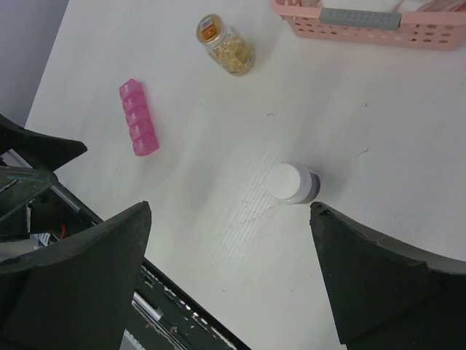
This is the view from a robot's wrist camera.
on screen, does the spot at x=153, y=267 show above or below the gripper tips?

Below.

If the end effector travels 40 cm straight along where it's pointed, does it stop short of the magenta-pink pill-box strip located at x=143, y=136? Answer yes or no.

No.

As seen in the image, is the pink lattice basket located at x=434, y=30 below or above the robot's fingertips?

Above.

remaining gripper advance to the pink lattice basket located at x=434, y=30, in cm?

Roughly 20.8 cm.

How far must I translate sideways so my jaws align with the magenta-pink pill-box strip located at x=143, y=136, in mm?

Left by 151 mm.

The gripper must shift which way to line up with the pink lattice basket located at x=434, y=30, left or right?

Right.

